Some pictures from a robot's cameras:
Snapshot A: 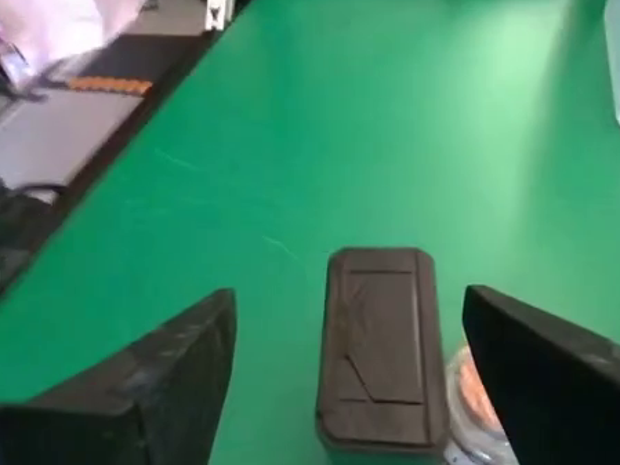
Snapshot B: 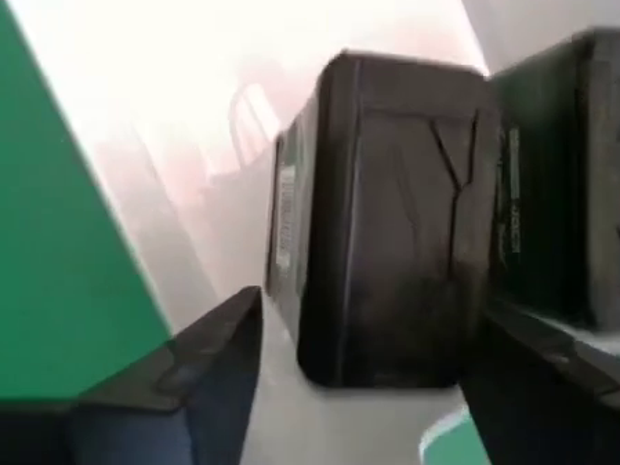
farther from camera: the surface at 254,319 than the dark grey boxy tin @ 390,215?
yes

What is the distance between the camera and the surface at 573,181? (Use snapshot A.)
about 24.6 cm

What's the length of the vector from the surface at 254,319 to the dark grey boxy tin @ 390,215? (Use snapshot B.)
about 4.0 cm

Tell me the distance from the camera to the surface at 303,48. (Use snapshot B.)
about 15.7 cm

